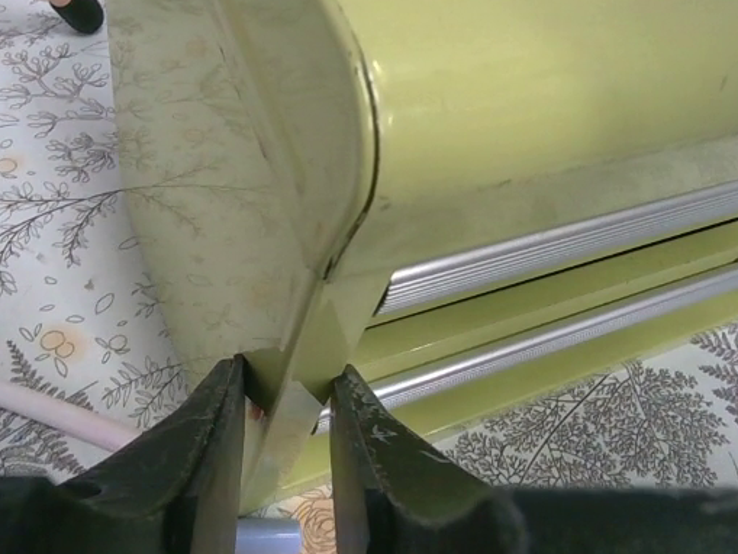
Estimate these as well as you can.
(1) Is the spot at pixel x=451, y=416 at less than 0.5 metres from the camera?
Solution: yes
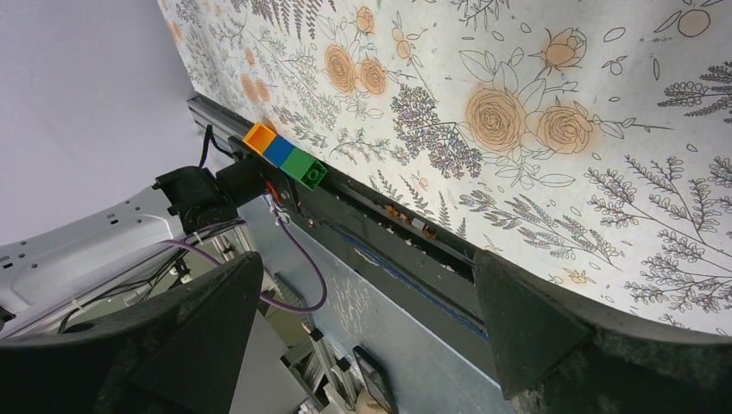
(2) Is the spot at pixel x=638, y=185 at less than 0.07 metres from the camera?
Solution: no
